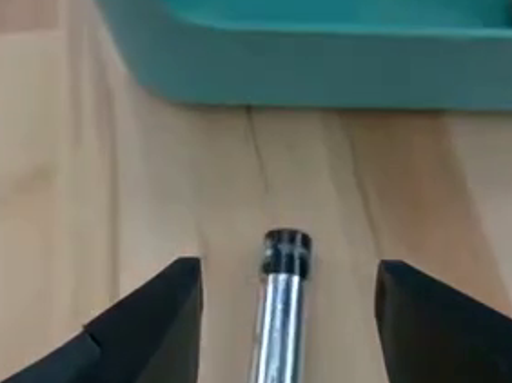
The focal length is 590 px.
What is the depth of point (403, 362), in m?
0.091
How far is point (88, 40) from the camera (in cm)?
21.5
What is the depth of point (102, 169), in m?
0.189
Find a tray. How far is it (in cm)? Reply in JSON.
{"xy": [384, 35], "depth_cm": 15.4}
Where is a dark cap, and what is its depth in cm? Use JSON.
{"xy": [285, 253], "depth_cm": 16.7}
